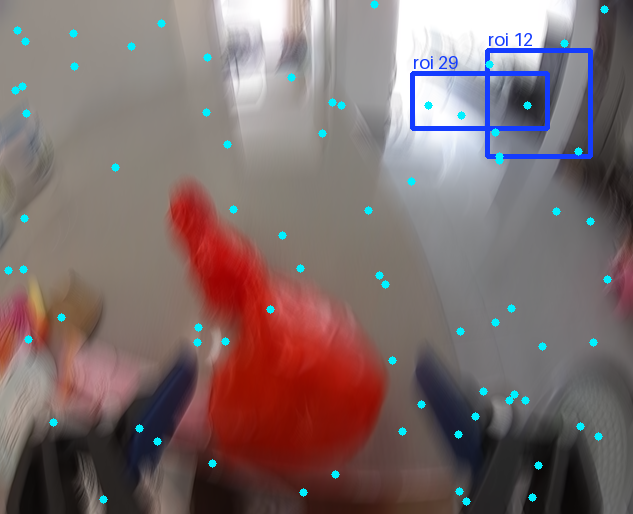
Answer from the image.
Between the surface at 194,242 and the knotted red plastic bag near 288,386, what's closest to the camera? the knotted red plastic bag near 288,386
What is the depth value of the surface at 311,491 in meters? about 0.077 metres
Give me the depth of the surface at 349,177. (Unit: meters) about 0.268 metres
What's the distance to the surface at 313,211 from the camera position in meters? about 0.233 metres
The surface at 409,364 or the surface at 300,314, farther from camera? the surface at 409,364
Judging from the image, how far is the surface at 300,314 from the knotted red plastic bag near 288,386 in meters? about 0.035 metres
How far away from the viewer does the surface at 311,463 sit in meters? about 0.112 metres
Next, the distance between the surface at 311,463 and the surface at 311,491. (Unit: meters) about 0.038 metres
